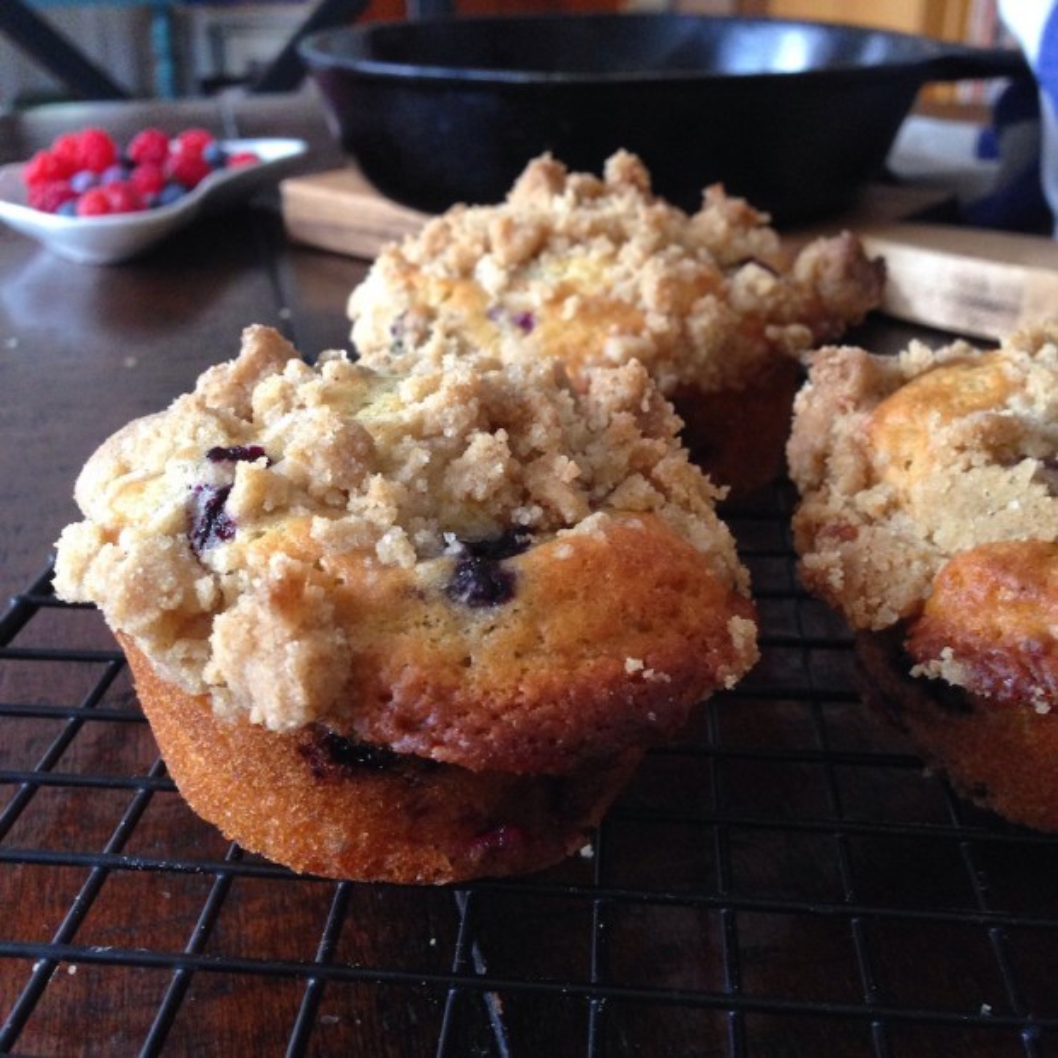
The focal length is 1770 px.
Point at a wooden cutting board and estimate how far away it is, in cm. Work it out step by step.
Position in the image: (343, 214)
Edge pixels: (280, 198), (417, 229)
Size in pixels = √((417 - 280)² + (229 - 198)²) = 140 px
True size ≈ 4.9 cm
Depth = focal length · true size / size in pixels = 1770 · 4.9 / 140 = 62.0 cm
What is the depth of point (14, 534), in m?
0.406
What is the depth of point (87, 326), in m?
0.556
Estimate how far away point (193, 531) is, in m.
0.300
